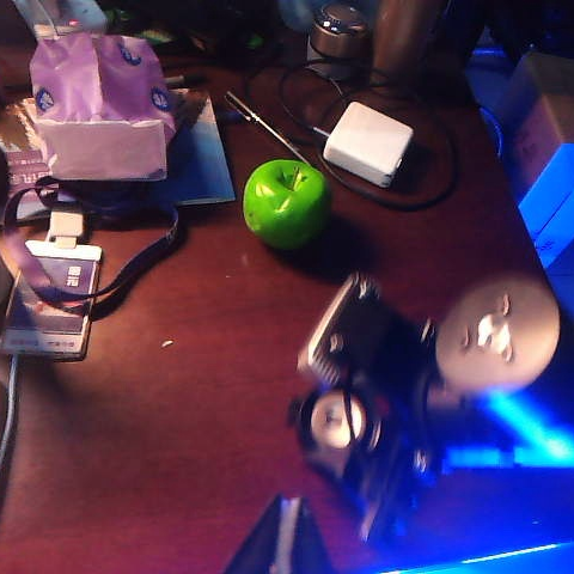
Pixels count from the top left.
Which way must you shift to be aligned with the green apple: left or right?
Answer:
Left
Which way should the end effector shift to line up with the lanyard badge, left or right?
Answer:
Left
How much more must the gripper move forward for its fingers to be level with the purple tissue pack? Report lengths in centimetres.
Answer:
Roughly 39.1 cm
